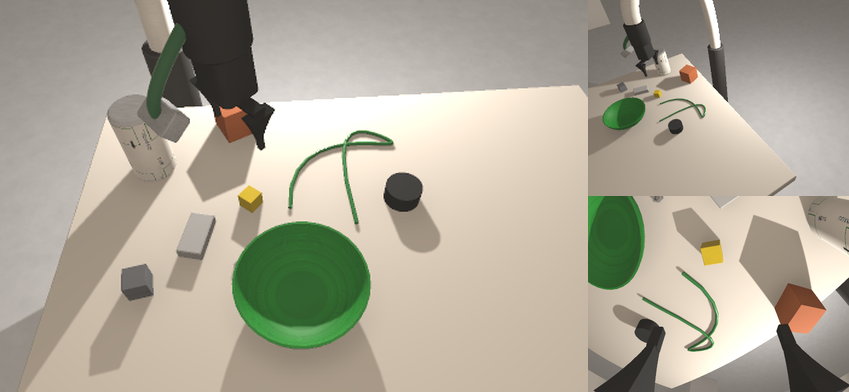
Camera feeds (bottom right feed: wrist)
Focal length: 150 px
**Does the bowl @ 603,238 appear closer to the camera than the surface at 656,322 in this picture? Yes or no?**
yes

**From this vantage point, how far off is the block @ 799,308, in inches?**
7.5 in

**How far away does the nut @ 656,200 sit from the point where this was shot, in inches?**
6.1 in

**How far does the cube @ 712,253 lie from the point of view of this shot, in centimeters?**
18.0 cm

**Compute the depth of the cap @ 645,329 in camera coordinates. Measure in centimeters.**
26.8 cm

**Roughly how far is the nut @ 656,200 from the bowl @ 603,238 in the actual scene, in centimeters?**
11.2 cm

